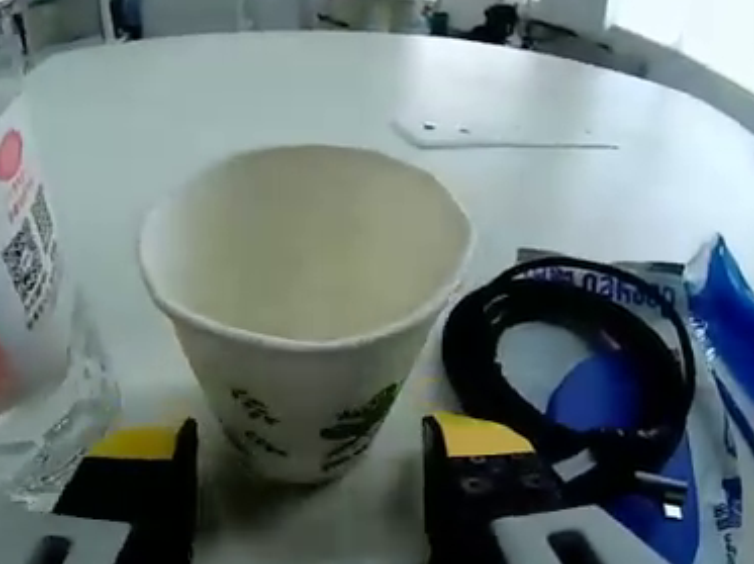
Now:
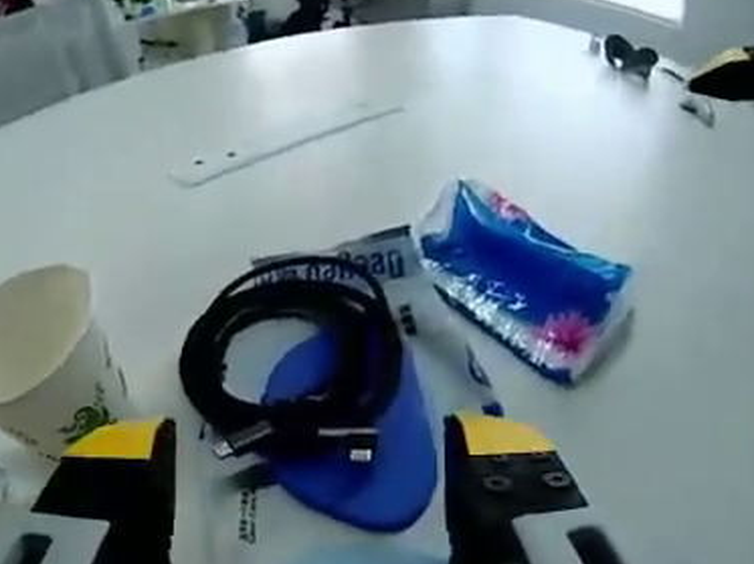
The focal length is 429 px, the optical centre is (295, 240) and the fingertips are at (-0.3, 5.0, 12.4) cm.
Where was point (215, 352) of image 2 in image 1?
[489, 344]
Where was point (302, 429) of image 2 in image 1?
[619, 468]
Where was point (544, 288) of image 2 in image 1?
out of view
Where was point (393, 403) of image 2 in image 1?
[672, 456]
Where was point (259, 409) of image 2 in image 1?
[570, 432]
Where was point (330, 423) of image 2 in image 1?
[645, 467]
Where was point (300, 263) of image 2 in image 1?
[584, 268]
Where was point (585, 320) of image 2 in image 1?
out of view
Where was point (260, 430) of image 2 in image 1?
[585, 460]
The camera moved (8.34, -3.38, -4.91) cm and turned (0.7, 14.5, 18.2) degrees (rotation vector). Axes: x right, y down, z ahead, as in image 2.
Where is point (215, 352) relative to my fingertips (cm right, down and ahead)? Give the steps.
Match in image 1: (489, 344)
Lens distortion: too large to triangulate
Depth ≈ 20.7 cm
Right of the camera ≈ -4.0 cm
Down from the camera ≈ 5.6 cm
From the fingertips = (right, down, depth) - fingertips = (-4.0, 5.6, 20.7) - (-0.3, 5.0, 12.4) = (-3.7, 0.6, 8.3) cm
Is that point where the fingertips would close? no
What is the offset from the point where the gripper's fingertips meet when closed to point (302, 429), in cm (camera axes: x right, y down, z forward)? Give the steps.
Match in image 1: (619, 468)
Lens distortion: too large to triangulate
Depth ≈ 15.3 cm
Right of the camera ≈ 0.2 cm
Down from the camera ≈ 7.2 cm
From the fingertips = (right, down, depth) - fingertips = (0.2, 7.2, 15.3) - (-0.3, 5.0, 12.4) = (0.5, 2.2, 2.9) cm
Is that point where the fingertips would close? no
